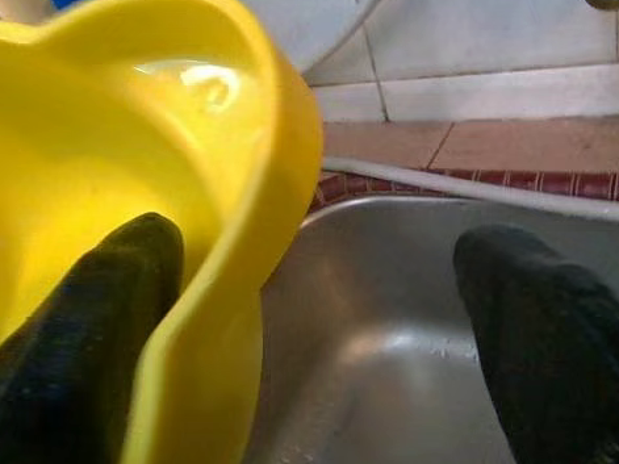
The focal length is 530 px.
Input: Tell me the distance from the viewpoint to point <88, 33>.
A: 85 millimeters B: 45 millimeters C: 161 millimeters
Output: A
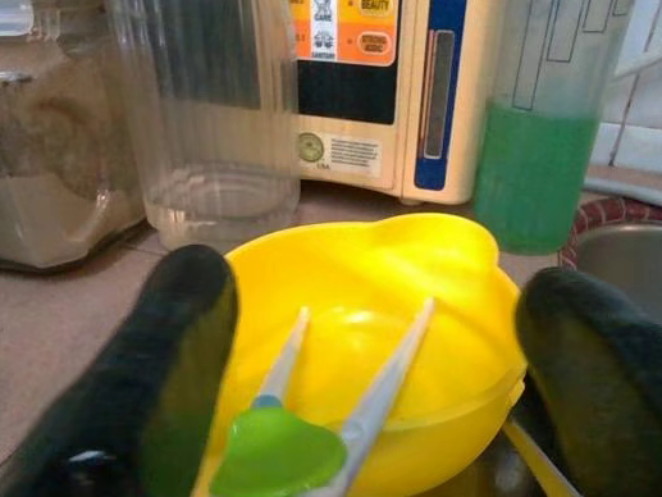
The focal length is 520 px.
Input: Tell me the distance from the viewpoint to point <97, 255>.
A: 113 millimeters B: 289 millimeters C: 181 millimeters D: 71 millimeters
Output: B
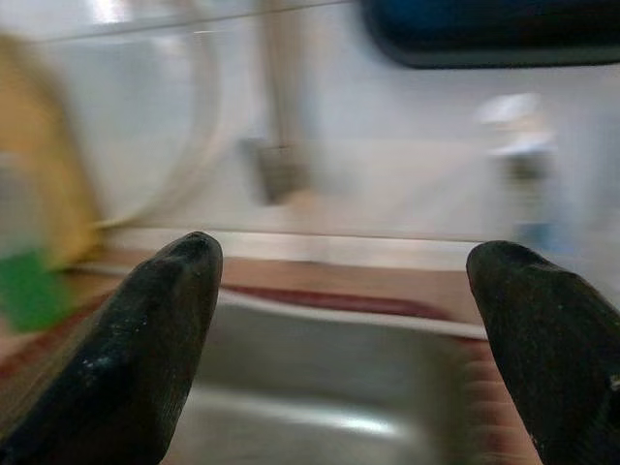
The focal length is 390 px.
Input: Tell me the distance from the viewpoint to point <108, 40>.
A: 441 millimeters B: 268 millimeters C: 1198 millimeters D: 727 millimeters
Output: A
